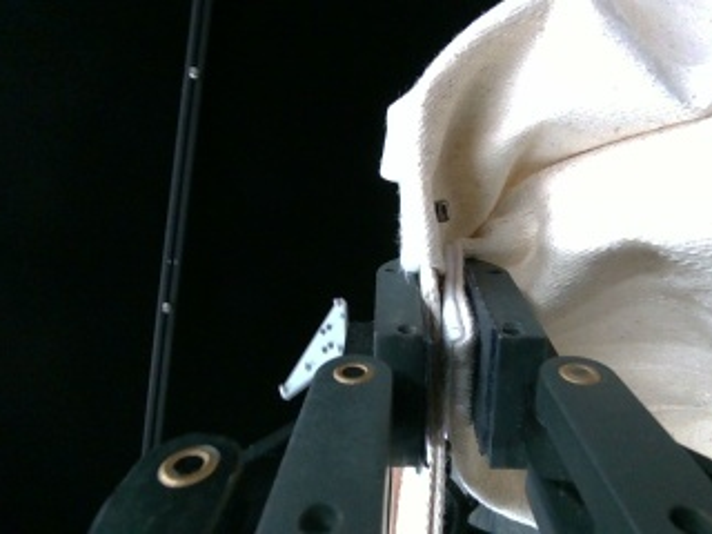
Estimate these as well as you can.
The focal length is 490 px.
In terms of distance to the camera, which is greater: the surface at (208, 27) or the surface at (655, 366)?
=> That would be the surface at (208, 27).
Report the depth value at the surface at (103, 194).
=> The depth is 110.7 centimetres.
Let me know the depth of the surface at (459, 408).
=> The camera is 8.8 centimetres from the surface at (459, 408).
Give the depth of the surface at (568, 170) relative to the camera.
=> Around 12.7 centimetres.
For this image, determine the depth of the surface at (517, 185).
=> I'd say 13.0 centimetres.
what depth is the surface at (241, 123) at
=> Close to 118.4 centimetres.
